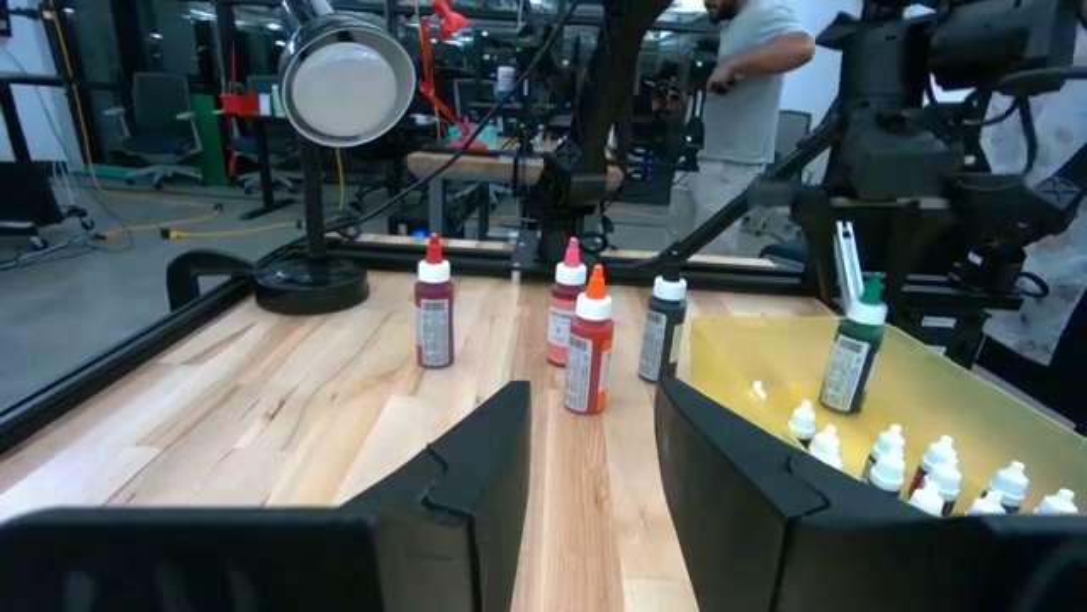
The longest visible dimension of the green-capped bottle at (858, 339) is 0.117 m.
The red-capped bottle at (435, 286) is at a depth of 0.480 m.
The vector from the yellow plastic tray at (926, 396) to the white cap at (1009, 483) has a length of 0.131 m.
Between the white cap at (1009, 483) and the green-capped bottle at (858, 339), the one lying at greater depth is the green-capped bottle.
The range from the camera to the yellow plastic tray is 0.455 m.
